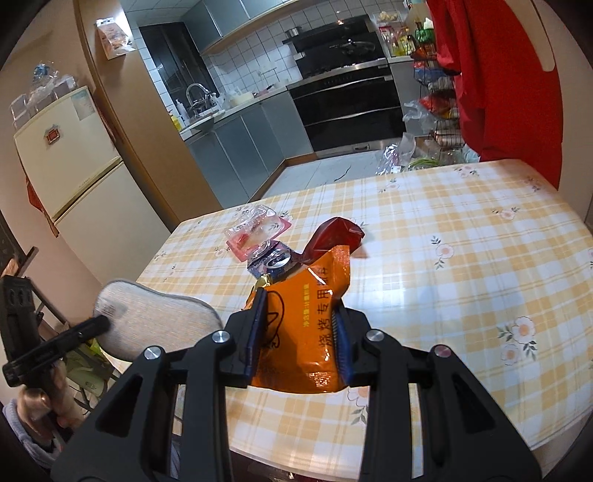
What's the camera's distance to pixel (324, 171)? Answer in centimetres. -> 188.9 cm
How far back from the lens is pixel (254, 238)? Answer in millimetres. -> 525 mm
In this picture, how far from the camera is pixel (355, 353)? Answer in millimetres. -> 72 mm
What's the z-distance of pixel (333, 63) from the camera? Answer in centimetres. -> 172.3 cm
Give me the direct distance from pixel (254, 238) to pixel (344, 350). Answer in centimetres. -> 46.6 cm
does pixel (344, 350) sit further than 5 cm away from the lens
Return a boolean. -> True
